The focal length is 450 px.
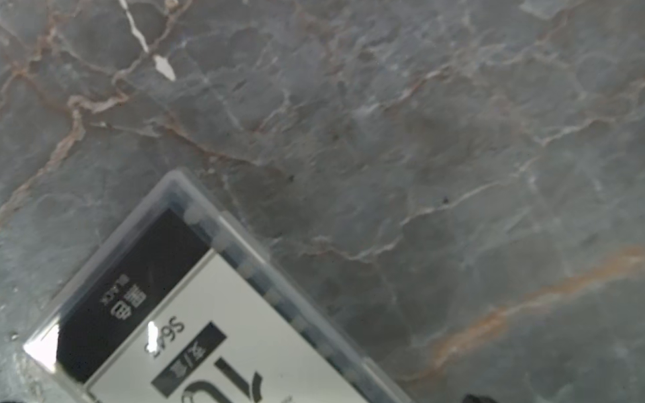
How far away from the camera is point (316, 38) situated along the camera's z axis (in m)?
0.097

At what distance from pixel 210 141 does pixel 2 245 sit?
0.193 ft

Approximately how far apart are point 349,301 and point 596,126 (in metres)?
0.066

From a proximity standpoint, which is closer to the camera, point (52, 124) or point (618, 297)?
point (52, 124)

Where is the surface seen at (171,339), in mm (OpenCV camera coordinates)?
(-35, 30, 100)

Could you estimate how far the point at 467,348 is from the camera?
0.119 metres

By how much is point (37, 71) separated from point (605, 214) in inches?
5.25

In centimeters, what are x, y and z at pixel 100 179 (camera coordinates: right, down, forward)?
(-5.4, -0.5, 9.9)

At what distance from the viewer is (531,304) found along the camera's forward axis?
118 millimetres

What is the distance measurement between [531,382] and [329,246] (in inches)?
2.32

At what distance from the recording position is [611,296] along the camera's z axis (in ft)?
0.390

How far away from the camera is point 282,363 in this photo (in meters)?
0.104

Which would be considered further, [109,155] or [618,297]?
[618,297]

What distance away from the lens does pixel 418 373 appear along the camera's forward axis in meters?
0.120

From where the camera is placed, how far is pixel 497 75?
10.4 centimetres

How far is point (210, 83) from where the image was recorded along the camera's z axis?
0.097 metres

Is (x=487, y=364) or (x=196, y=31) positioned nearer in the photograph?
(x=196, y=31)
